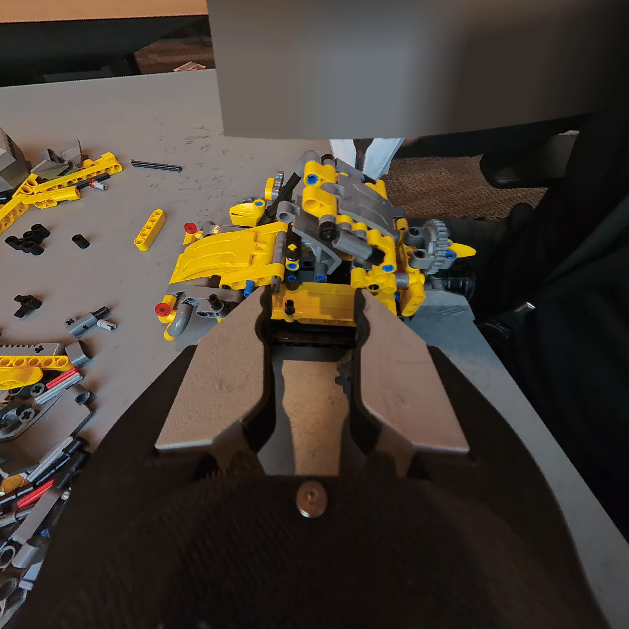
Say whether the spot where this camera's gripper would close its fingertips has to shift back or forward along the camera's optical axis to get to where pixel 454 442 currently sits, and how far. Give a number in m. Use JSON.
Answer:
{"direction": "back", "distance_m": 0.089}

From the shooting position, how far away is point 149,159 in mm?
261

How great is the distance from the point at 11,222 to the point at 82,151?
10.1 cm

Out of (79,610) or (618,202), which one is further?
(618,202)

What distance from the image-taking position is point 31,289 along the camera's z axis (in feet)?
0.616

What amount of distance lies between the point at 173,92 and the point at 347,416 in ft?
1.375

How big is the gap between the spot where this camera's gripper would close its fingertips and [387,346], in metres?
0.071

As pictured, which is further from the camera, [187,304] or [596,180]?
[596,180]

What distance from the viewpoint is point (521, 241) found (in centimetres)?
28.4

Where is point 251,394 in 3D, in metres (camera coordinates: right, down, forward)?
(-0.018, 0.023, 0.075)

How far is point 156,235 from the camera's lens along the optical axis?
0.705 feet

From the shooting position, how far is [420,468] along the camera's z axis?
6.0 cm

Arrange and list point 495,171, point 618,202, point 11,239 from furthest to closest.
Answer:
point 495,171
point 11,239
point 618,202

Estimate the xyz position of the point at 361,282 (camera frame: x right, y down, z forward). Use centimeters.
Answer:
(2.4, -1.6, 13.3)

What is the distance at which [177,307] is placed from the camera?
0.156 metres

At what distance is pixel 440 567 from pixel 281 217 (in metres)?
0.128

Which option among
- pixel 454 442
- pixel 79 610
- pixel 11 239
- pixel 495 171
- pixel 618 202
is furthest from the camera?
pixel 495 171

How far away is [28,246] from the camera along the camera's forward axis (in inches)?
7.80

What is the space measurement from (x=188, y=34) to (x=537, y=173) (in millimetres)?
2643

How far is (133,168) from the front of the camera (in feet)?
0.834

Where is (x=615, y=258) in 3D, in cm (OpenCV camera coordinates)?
(19.6, -3.7, 17.2)

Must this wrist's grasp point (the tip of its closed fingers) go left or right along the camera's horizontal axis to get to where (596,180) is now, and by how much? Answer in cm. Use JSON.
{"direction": "right", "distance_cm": 20.8}

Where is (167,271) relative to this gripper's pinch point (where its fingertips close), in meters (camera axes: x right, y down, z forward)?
(-0.112, -0.018, 0.049)

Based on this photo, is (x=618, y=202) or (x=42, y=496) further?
(x=618, y=202)

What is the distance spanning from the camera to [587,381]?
201 millimetres

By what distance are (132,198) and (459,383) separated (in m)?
0.287

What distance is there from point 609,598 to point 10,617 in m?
0.268
